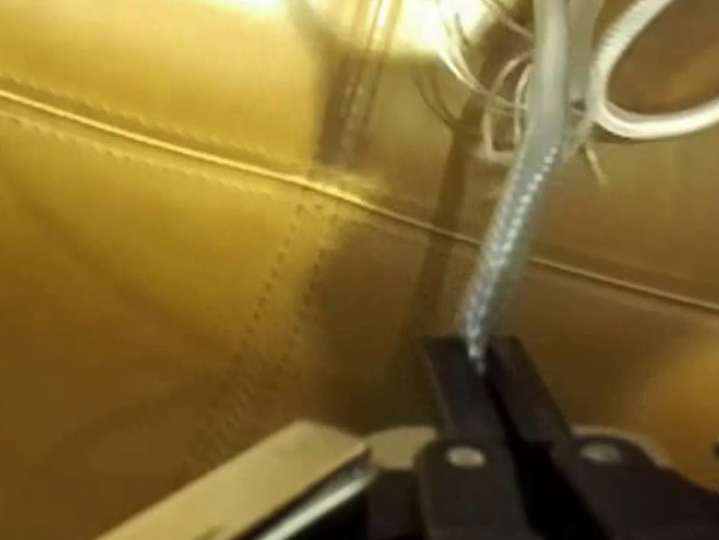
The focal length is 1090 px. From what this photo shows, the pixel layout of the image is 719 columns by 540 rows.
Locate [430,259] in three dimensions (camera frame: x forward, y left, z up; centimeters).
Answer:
(33.7, -2.1, 0.3)

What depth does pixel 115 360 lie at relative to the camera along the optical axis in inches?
11.22

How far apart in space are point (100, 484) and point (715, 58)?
0.207m

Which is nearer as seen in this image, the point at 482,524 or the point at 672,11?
the point at 482,524

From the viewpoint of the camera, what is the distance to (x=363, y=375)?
11.93 inches

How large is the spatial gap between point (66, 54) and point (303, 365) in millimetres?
130

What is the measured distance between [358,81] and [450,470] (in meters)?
0.228

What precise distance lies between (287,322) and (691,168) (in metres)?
0.127

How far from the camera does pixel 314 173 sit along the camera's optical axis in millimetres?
347

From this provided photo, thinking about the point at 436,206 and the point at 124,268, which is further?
the point at 436,206

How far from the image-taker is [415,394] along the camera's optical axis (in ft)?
0.984

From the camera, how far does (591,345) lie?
32.3 cm

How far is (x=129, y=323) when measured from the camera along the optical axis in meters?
0.297

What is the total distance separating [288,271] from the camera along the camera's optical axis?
0.328 m

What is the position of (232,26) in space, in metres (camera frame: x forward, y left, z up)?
(0.338, 0.040, 0.075)

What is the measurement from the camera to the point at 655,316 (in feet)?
1.085
